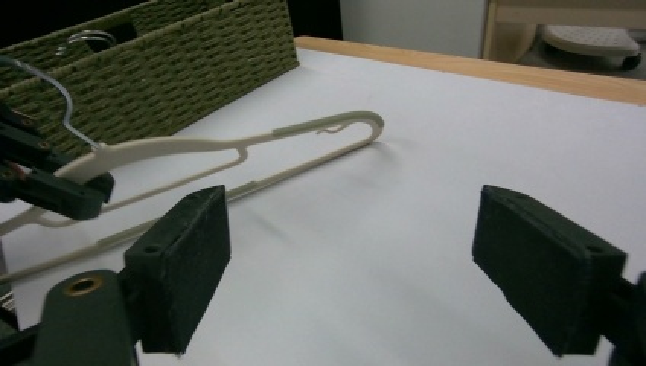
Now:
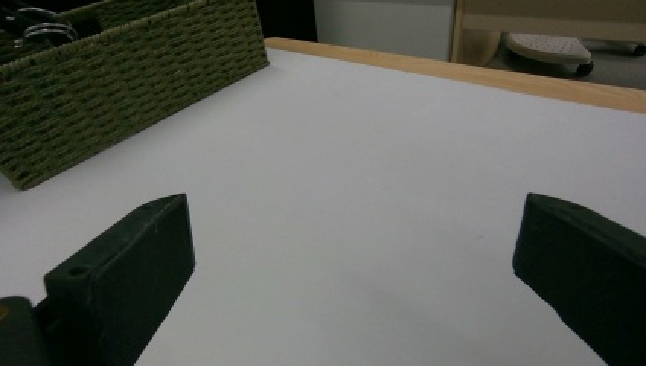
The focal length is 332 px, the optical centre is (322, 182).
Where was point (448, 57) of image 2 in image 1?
[480, 52]
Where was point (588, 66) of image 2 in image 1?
[636, 59]
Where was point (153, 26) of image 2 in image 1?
[186, 30]
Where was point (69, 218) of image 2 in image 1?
[107, 222]
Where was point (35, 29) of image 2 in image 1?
[76, 37]
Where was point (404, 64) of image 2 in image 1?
[439, 63]
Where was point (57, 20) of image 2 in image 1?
[96, 27]
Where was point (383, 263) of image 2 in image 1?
[426, 279]
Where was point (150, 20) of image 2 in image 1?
[183, 24]
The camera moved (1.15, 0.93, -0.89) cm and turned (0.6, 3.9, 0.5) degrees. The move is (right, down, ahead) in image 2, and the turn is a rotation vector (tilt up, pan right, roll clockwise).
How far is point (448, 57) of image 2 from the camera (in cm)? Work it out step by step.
In image 1: (480, 52)
Lens distortion: small
Without the rotation = (480, 52) rotated by (-0.6, -3.9, -0.5) degrees = (451, 58)
Parallax in x = 451 − 448 = 3 px, too small to triangulate
Depth ≈ 144.1 cm
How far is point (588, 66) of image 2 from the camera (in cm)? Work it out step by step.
In image 1: (636, 59)
Lens distortion: small
Without the rotation = (636, 59) rotated by (-0.6, -3.9, -0.5) degrees = (594, 67)
Parallax in x = 594 − 588 = 6 px, too small to triangulate
Depth ≈ 151.0 cm
